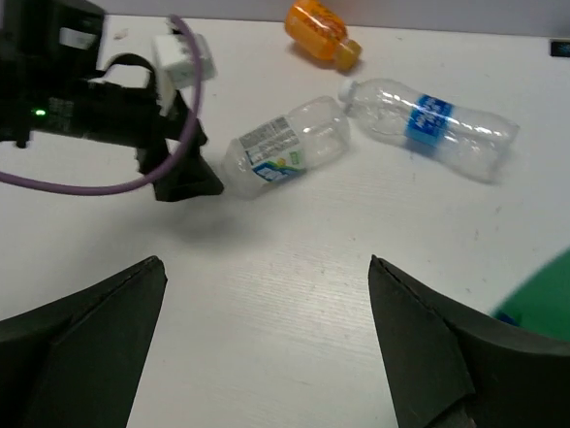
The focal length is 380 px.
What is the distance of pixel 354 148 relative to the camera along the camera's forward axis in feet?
1.729

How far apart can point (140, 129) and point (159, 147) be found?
0.083 feet

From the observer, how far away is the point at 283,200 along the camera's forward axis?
0.512 metres

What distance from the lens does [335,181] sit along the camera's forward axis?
0.510 m

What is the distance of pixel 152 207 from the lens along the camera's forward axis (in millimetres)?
542

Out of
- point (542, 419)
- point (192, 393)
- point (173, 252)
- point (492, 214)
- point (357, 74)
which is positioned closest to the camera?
point (542, 419)

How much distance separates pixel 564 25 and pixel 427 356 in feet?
2.105

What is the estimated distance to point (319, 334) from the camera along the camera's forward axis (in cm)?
43.1

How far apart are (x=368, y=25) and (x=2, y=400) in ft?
2.194

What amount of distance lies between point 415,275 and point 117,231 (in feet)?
1.324

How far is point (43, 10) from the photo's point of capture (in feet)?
0.929

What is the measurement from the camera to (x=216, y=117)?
590 mm

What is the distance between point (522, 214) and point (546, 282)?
12.57 inches

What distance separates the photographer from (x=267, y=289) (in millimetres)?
463

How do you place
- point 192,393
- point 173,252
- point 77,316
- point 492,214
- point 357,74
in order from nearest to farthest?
point 77,316
point 192,393
point 492,214
point 173,252
point 357,74

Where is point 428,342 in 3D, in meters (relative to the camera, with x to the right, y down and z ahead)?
(0.034, 0.030, 0.088)

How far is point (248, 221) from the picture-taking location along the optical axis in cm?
50.7

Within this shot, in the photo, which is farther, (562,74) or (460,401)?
(562,74)

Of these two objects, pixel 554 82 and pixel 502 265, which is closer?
pixel 502 265

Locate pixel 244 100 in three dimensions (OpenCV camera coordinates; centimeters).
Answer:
(-6.3, -17.7, 59.6)

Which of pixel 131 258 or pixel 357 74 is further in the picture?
pixel 357 74

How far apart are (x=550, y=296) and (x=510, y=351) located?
0.471 ft

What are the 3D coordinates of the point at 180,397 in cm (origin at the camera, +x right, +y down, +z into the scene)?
(-12.0, 21.0, 42.7)
